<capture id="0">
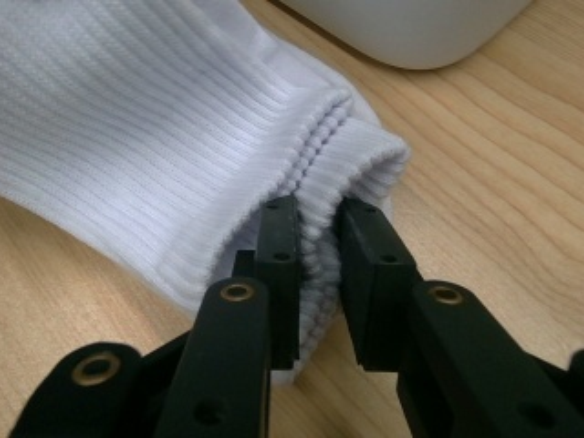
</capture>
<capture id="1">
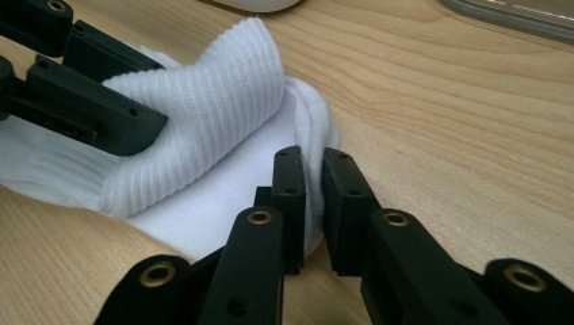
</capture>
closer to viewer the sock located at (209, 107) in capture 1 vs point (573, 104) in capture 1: The sock located at (209, 107) in capture 1
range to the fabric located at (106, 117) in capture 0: 4 in
